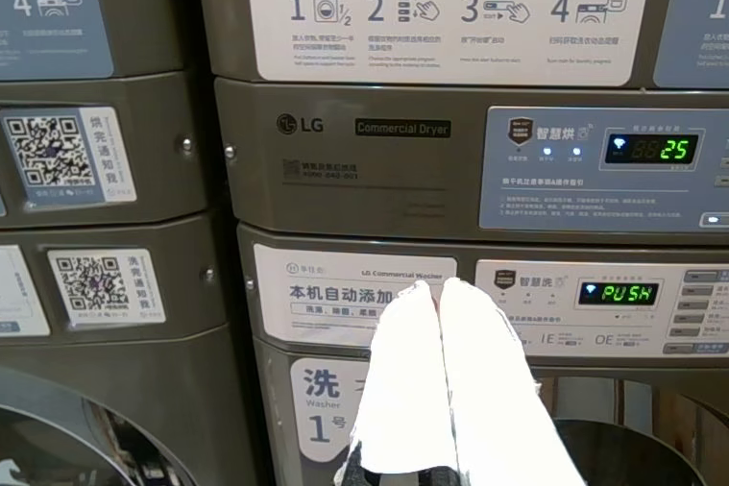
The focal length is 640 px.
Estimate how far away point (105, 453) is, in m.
0.760
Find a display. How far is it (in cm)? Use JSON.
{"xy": [628, 148], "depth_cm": 50.1}
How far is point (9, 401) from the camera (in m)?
0.712
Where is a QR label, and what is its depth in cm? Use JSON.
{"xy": [103, 278], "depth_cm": 62.3}
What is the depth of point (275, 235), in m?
0.578
